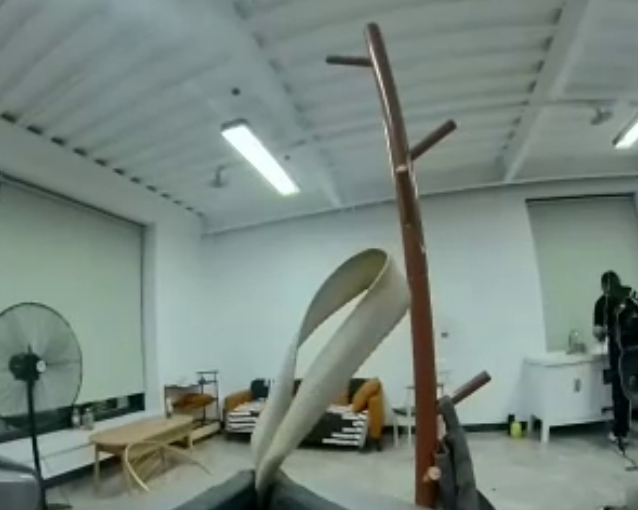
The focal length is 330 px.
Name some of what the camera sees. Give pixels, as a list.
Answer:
- rack pole (418, 286)

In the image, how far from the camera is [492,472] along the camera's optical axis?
2.578 metres

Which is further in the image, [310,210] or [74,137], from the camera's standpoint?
[310,210]

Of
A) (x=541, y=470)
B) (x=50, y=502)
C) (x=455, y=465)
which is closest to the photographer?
(x=455, y=465)

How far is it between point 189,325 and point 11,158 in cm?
325.3

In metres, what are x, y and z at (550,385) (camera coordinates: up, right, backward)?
(-1.383, 2.716, -3.286)

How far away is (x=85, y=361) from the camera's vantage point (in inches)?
119.68

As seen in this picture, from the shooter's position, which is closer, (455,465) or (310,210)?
(455,465)

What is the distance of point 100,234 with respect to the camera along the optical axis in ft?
11.643

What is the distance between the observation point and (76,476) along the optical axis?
2141 millimetres

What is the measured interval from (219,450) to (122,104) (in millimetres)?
3962

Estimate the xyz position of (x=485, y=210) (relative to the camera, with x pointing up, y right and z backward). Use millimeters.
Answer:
(642, 2292, -4440)

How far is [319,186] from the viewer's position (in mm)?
4752

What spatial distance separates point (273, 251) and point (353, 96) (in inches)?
107.92

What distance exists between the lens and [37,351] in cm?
179.2

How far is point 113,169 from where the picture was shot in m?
3.553

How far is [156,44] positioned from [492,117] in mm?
3259

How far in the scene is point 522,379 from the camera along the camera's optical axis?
377.3cm
